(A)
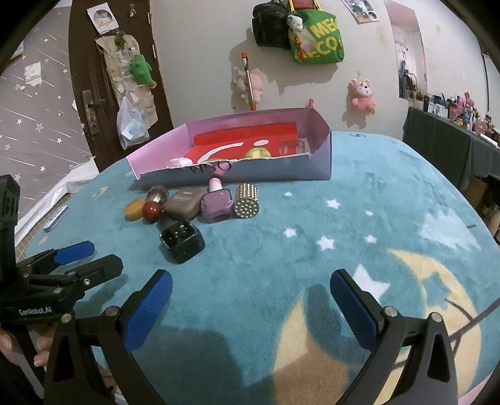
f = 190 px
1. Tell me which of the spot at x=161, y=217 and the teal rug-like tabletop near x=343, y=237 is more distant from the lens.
the spot at x=161, y=217
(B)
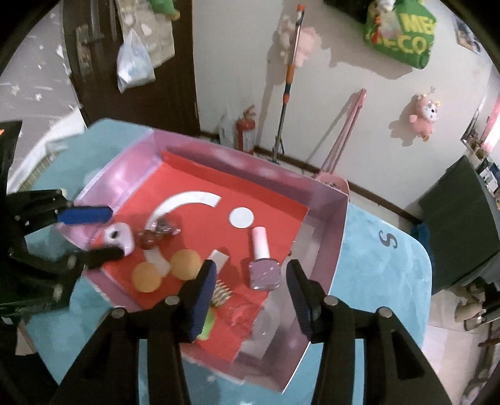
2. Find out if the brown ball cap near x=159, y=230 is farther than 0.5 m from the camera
nope
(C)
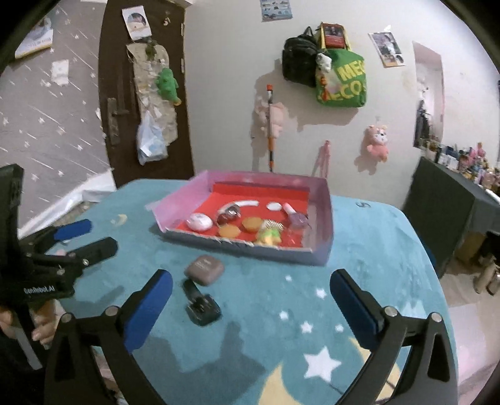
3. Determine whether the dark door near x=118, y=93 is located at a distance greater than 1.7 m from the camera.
nope
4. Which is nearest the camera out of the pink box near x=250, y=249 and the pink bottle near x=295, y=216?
the pink box
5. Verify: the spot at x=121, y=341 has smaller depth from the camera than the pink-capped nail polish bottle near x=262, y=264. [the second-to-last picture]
yep
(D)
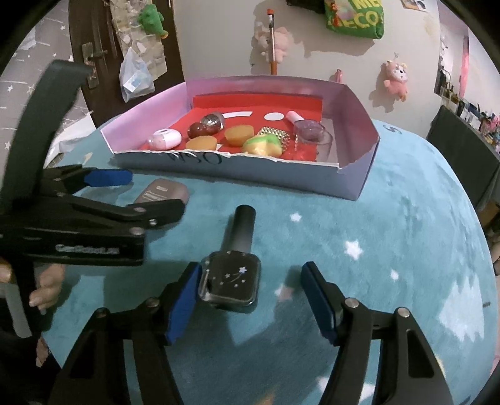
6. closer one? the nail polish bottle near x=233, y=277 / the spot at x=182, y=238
the nail polish bottle near x=233, y=277
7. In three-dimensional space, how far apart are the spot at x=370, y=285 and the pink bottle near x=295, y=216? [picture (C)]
0.195 m
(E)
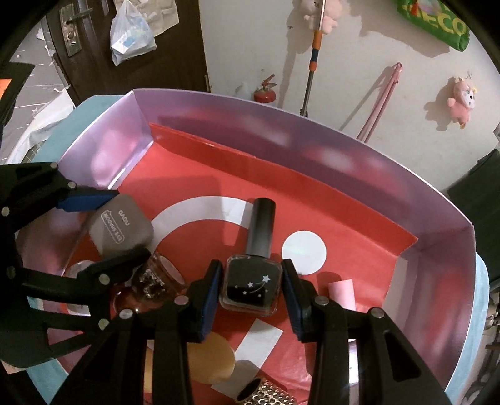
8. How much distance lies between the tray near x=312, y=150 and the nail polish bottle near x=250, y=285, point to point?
0.090 m
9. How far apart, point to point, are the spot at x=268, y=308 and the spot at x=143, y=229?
0.103 m
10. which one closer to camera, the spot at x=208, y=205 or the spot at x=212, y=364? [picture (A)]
the spot at x=212, y=364
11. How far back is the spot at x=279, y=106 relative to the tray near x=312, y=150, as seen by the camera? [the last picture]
0.922 m
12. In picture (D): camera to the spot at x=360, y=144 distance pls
0.156 m
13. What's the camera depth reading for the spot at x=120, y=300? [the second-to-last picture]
0.114 m
